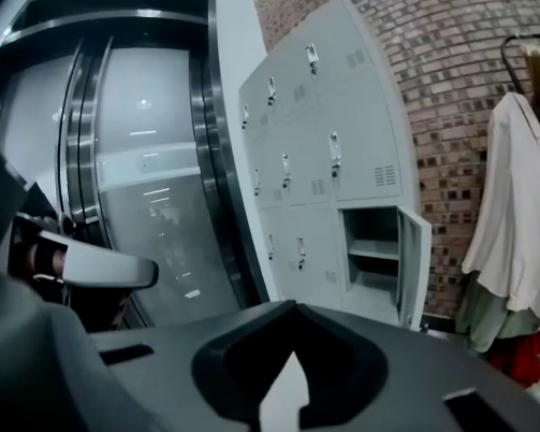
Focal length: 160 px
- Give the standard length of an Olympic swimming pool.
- 50 metres
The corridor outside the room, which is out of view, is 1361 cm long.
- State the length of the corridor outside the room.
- 1361 cm
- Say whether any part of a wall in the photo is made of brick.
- Yes, it is.
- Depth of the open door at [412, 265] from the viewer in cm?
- Maybe 30.2 centimetres.
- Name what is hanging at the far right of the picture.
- Clothes are hanging there, including a white garment.
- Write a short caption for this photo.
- A grey bank of lockers stands with one lower compartment open, between glass doors and hanging clothes.
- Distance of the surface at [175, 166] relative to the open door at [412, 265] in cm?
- 133.5 centimetres
